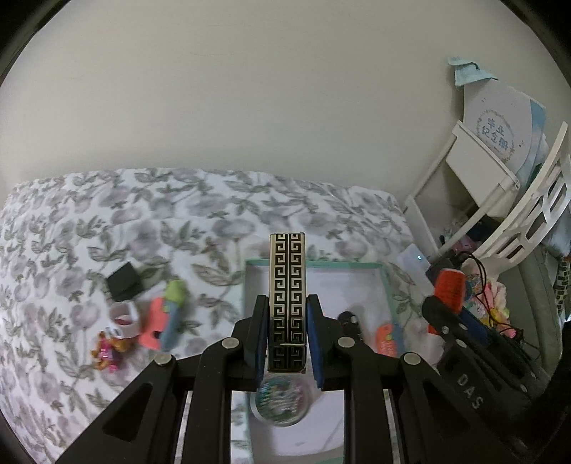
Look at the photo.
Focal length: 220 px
I need the width of the patterned lighter.
Approximately 19 mm
At what distance from the camera does the round disc appear?
Approximately 204 mm
Which is closer to the camera if you compare the patterned lighter and the tray?
The patterned lighter
